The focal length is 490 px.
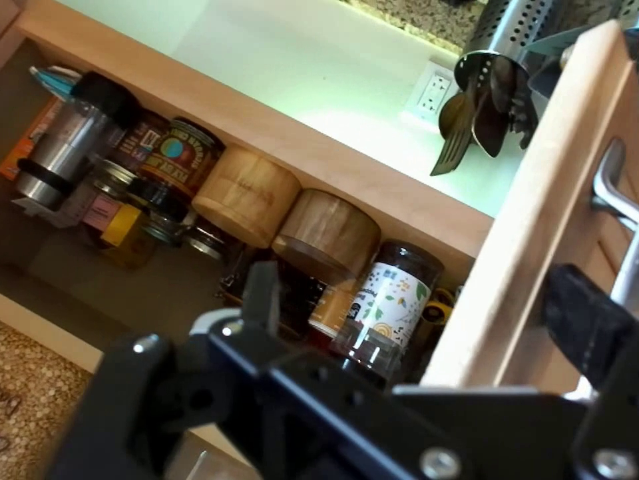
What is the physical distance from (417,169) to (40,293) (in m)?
0.547

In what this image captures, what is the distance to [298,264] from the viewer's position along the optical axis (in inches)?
19.86

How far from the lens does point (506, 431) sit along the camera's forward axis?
8.7 centimetres

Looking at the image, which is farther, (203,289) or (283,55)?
(283,55)

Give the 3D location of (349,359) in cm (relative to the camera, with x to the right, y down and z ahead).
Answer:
(2.9, 11.6, 47.1)

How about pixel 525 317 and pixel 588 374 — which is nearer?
pixel 588 374

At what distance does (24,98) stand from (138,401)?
0.544m

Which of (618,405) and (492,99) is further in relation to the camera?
(492,99)

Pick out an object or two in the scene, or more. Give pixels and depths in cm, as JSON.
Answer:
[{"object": "bottom shelf", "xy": [258, 127], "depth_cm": 44.7}, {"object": "container", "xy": [390, 300], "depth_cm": 47.3}]

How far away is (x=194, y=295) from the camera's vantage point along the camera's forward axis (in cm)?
68.0

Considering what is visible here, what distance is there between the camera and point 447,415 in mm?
90

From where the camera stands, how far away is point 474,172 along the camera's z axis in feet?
2.539

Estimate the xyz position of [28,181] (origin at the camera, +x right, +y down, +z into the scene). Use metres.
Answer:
(-0.273, -0.055, 0.459)

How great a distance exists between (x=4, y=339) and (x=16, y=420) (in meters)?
0.078

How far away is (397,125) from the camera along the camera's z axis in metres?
0.792

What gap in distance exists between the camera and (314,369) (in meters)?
0.093

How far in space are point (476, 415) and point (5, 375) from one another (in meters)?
0.505

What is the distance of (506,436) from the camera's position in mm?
86
